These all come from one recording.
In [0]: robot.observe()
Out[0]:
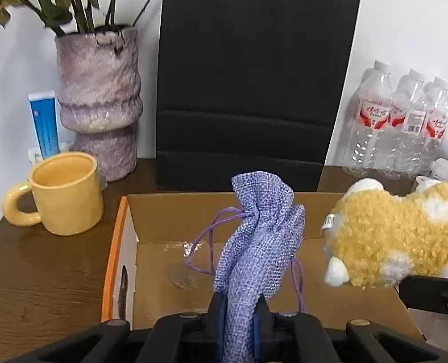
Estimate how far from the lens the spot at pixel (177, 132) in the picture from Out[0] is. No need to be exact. 0.47 m
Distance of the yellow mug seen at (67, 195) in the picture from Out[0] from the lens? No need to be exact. 0.37 m
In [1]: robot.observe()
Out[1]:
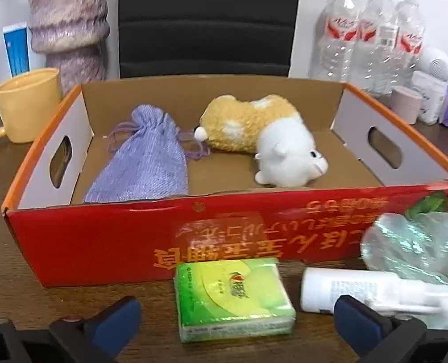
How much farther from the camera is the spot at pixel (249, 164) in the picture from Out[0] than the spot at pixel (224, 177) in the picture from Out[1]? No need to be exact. 0.18 m
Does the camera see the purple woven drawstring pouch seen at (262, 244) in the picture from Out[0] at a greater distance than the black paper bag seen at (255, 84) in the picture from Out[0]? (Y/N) N
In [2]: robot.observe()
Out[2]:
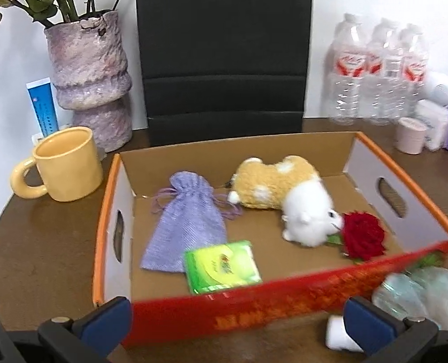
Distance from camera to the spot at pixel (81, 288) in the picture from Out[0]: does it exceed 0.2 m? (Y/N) Y
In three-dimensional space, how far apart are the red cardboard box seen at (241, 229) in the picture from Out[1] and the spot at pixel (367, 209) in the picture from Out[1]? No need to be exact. 0.08 m
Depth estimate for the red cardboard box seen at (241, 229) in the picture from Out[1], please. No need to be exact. 0.20 m
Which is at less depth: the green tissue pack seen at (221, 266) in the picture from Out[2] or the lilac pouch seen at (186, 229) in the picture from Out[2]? The green tissue pack
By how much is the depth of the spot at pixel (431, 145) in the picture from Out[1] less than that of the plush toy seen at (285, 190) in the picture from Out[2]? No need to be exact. 0.12 m
